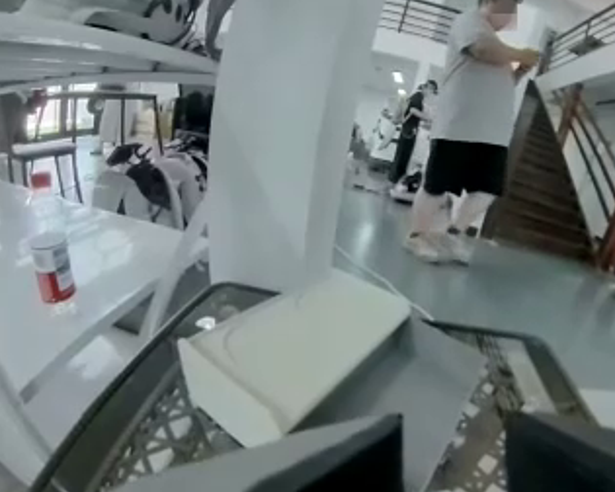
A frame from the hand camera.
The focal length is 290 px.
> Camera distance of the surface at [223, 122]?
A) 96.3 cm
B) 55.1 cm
B
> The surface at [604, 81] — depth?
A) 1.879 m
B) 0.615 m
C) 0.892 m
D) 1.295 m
A
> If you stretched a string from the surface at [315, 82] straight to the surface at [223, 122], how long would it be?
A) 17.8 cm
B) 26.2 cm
A
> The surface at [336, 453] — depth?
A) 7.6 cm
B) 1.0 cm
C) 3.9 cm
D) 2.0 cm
A
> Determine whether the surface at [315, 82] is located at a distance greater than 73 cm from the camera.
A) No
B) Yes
A
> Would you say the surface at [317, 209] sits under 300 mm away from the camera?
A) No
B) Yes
A
